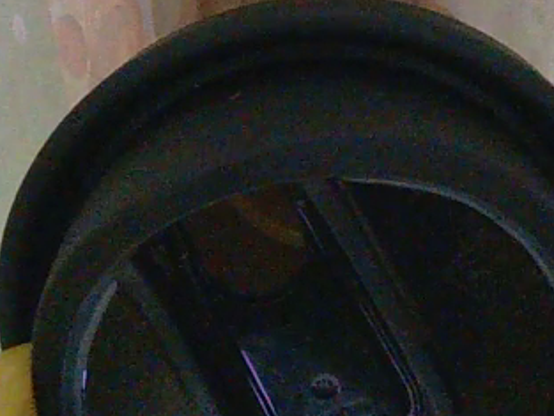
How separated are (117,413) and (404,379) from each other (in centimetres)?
3.6

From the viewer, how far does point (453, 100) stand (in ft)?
0.29

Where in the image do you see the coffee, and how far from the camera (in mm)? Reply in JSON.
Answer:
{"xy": [324, 381], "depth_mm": 94}

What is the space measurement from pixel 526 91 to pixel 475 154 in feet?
0.06

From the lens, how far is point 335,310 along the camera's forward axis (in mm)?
90

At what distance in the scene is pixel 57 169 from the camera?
0.313 ft

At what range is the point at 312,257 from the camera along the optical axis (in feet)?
0.29

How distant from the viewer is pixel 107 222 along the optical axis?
0.08m

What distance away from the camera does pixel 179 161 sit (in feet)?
0.26

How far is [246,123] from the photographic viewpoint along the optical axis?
8.2cm

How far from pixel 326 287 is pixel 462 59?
3.4 cm

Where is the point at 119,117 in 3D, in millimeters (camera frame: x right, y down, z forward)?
(-21, -12, 93)

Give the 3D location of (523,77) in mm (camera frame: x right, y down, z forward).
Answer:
(32, -17, 88)

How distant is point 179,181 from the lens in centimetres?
7.8

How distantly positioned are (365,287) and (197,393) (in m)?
0.03
